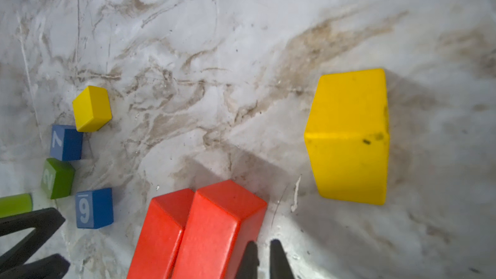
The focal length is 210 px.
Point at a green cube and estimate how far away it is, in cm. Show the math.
Location: (58, 170)
Opposite edges: (42, 176), (72, 182)
Apparent size = √((72 − 42)² + (182 − 176)²) = 31 px
Real size ≈ 3.1 cm
Distance from the camera = focal length × real size / apparent size = 210 × 3.1 / 31 = 21.0 cm
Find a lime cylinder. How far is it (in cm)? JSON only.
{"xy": [20, 202], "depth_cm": 26.3}
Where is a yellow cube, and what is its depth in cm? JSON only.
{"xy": [347, 135], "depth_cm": 7.6}
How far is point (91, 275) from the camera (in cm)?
20.4
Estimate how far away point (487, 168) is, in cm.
8.0
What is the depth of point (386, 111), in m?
0.08
